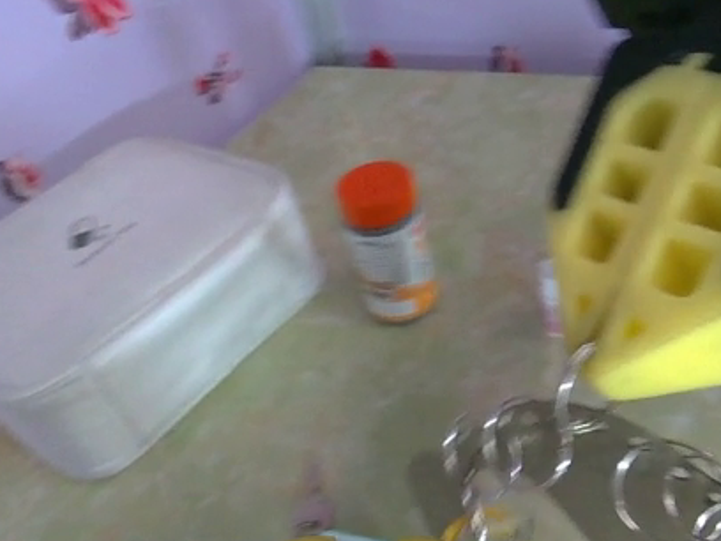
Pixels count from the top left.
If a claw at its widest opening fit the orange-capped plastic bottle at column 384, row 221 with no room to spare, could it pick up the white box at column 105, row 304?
no
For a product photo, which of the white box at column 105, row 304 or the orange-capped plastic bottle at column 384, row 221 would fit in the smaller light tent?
the orange-capped plastic bottle
